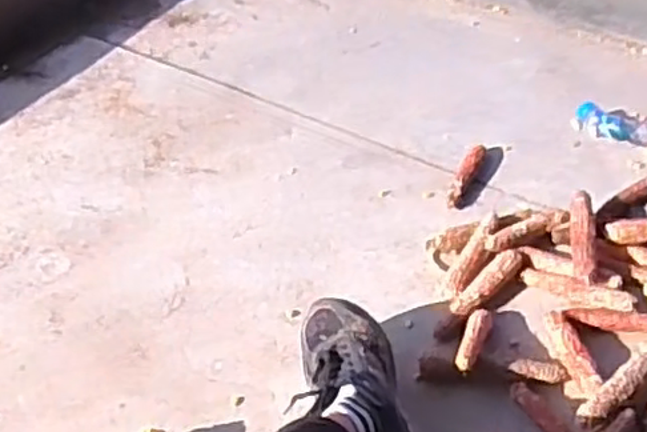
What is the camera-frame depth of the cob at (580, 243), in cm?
109.4
